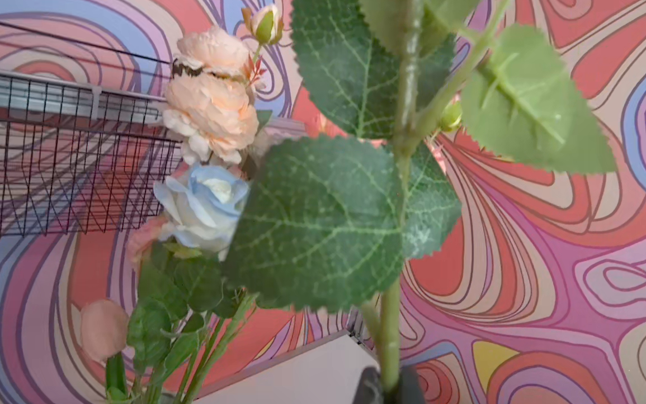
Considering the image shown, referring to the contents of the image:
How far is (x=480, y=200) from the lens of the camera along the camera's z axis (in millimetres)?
713

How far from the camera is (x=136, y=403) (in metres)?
0.342

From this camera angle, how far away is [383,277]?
7.0cm

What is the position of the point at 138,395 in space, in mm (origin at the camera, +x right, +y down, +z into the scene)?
(-140, 142, 332)

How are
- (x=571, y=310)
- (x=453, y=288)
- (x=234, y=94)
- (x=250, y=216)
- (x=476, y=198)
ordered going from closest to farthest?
(x=250, y=216) < (x=234, y=94) < (x=571, y=310) < (x=476, y=198) < (x=453, y=288)

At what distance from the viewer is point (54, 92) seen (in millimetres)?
429

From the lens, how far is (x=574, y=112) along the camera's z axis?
0.271 ft

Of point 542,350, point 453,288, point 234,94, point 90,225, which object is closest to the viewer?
point 234,94

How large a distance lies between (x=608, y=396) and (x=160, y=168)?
761mm

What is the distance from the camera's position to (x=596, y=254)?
55.7 centimetres

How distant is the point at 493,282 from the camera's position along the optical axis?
69.6 centimetres

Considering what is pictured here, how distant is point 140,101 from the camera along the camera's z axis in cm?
47.5

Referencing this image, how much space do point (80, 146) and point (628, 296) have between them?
0.788 m

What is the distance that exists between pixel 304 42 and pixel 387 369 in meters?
0.074

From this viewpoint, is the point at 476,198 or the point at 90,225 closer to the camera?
the point at 90,225

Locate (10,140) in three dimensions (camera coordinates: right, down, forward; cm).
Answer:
(-32.8, -6.4, 46.1)

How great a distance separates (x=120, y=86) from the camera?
503mm

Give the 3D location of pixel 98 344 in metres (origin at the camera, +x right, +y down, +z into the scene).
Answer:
(-0.170, 0.103, 0.332)

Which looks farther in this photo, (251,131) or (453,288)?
(453,288)

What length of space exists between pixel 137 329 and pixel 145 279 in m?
0.033

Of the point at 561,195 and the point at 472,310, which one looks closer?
the point at 561,195

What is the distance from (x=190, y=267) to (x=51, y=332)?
387 mm

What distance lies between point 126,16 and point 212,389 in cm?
57.6
